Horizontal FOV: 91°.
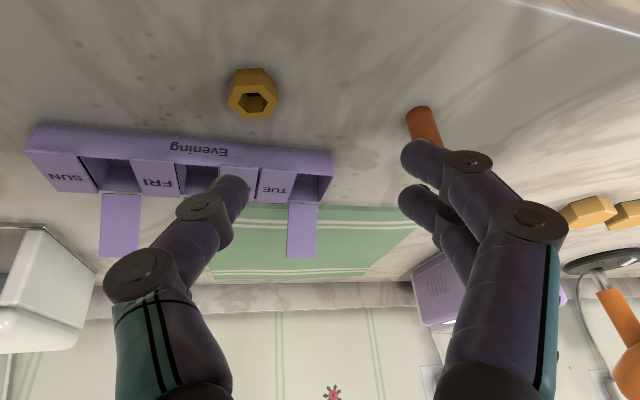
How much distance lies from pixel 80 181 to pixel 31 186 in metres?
0.089

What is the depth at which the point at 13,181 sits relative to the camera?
254 mm

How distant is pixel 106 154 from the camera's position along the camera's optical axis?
0.203m

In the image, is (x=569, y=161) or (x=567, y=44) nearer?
(x=567, y=44)

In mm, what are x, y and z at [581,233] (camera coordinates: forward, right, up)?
(490, 407, -52)

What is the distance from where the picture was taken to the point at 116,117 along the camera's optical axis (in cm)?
20.5

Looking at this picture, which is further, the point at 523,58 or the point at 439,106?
the point at 439,106

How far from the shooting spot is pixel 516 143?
0.267 m

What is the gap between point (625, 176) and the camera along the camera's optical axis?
1.104ft

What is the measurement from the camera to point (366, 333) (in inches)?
23.83

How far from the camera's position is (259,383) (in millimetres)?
520

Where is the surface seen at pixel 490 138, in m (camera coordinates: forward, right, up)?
(0.258, 0.140, 0.050)

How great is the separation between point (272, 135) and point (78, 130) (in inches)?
4.95

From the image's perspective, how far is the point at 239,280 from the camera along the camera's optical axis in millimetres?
557

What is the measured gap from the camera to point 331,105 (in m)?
0.211

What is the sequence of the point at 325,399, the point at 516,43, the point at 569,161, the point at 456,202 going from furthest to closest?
1. the point at 325,399
2. the point at 569,161
3. the point at 516,43
4. the point at 456,202

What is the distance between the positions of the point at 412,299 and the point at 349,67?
570mm

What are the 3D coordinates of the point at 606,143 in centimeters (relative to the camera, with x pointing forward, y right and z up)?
(27.9, 25.4, 5.0)

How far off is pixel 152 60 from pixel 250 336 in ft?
1.620

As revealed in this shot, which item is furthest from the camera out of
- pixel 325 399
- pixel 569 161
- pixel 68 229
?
pixel 325 399

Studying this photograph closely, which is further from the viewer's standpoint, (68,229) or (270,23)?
(68,229)

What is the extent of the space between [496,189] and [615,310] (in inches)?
30.79

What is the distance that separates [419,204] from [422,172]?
0.039 feet
